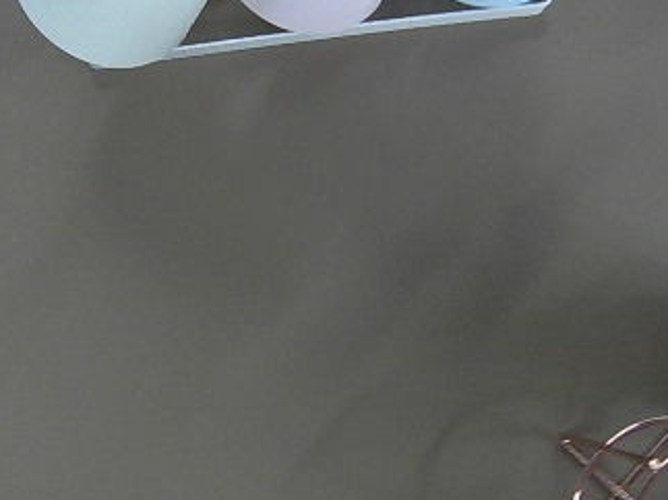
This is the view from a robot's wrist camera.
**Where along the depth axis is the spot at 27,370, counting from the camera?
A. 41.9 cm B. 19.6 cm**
A

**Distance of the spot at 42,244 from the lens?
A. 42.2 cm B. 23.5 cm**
A

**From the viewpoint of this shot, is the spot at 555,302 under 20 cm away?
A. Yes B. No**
B

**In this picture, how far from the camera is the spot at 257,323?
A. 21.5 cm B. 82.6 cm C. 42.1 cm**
C

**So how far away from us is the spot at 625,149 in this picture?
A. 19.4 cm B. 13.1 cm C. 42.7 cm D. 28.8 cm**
C

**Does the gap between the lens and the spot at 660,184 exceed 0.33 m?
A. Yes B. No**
A

